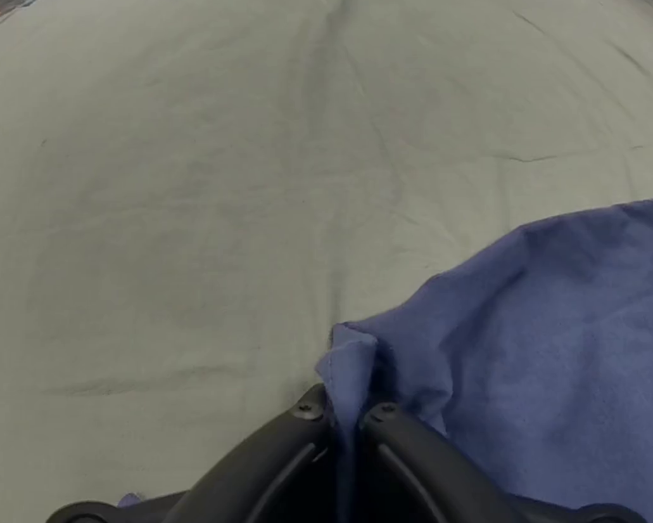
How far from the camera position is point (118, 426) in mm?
103

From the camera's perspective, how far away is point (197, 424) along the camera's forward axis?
10.4 centimetres

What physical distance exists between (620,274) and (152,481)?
0.225 meters

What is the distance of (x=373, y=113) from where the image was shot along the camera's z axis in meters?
0.177

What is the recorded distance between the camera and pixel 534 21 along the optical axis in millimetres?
268

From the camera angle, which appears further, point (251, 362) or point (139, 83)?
point (139, 83)

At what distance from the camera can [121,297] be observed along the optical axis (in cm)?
12.8

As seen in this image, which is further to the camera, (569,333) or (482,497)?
(569,333)

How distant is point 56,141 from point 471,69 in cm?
28.1

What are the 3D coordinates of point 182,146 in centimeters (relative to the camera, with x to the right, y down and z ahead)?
(-7.5, -5.8, 17.0)

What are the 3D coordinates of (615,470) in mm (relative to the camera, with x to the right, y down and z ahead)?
(118, 92, 102)

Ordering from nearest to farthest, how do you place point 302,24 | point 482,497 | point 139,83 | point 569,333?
point 482,497, point 569,333, point 139,83, point 302,24

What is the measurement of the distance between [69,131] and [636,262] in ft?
1.156

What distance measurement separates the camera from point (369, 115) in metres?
0.176

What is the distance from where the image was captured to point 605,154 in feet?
0.531

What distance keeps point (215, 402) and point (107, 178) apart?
0.128 metres

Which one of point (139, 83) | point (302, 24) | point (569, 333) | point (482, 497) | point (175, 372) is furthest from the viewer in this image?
point (302, 24)

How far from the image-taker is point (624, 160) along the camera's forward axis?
0.160 meters

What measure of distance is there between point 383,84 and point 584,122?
134 millimetres

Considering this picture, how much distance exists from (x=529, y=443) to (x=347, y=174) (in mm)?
137

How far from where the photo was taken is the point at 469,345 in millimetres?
138

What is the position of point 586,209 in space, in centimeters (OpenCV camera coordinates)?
(12.4, -2.3, 14.1)

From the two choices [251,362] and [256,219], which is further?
[256,219]
